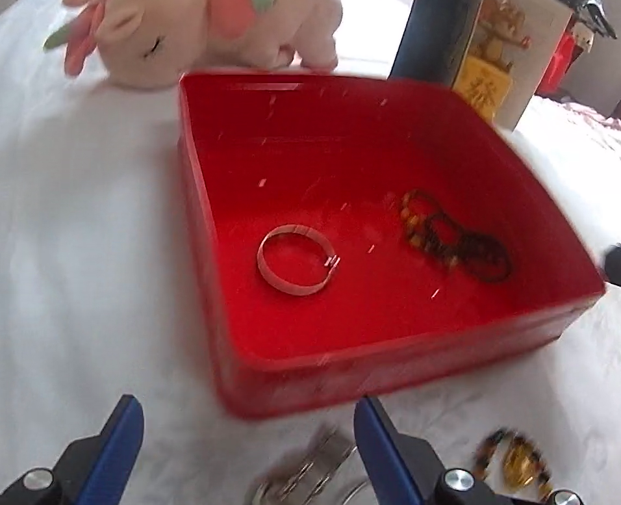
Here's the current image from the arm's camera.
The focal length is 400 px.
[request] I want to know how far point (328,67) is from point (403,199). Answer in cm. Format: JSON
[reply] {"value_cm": 23.6}
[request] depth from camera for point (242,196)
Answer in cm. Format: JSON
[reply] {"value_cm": 28.2}
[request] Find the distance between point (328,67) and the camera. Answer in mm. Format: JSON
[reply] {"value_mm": 455}
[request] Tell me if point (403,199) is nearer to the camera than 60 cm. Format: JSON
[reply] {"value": true}
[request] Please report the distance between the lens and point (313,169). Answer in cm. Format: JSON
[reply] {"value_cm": 31.9}
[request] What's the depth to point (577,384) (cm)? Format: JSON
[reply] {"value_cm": 24.3}
